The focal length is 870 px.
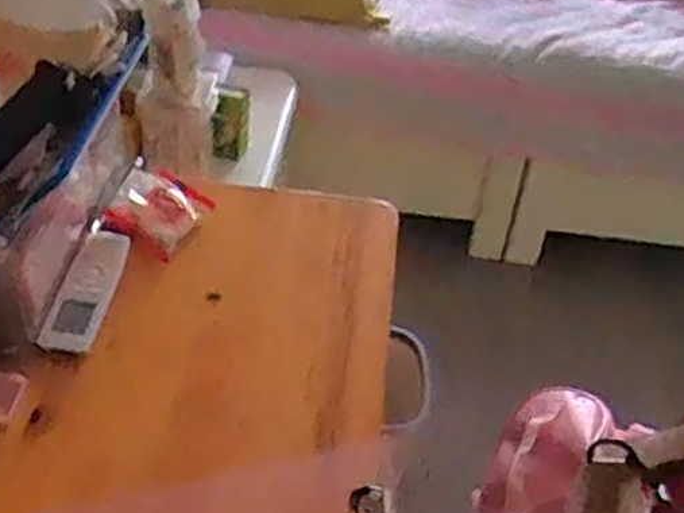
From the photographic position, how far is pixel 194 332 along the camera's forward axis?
88.1 centimetres

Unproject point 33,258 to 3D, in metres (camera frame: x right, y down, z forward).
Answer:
(-0.300, 0.002, 0.821)

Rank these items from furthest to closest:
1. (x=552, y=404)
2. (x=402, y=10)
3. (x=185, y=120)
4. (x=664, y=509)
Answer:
(x=402, y=10) > (x=185, y=120) > (x=552, y=404) > (x=664, y=509)

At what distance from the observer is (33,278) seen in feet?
2.64

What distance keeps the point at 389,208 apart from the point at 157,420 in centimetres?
40.4

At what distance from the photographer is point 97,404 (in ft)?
2.60

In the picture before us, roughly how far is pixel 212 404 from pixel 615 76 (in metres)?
1.43

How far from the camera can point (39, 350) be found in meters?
0.79

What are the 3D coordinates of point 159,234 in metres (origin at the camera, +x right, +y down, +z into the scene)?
(-0.202, -0.025, 0.947)

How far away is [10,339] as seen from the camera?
76.9cm

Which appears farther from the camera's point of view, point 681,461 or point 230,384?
point 230,384

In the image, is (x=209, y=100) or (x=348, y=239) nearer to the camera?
(x=348, y=239)

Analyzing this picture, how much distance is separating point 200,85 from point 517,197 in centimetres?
89.0

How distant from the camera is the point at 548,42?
6.931 feet

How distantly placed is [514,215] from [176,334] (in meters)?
1.36

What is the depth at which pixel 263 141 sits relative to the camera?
6.223 feet

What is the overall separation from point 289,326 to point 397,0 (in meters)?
1.30

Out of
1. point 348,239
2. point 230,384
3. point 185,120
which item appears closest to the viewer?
point 230,384

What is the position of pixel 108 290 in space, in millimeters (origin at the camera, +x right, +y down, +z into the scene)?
(-239, 35, 870)

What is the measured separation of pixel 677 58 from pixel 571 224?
0.44m

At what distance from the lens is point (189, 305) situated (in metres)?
0.89

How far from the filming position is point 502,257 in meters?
2.25

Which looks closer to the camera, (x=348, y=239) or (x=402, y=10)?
(x=348, y=239)
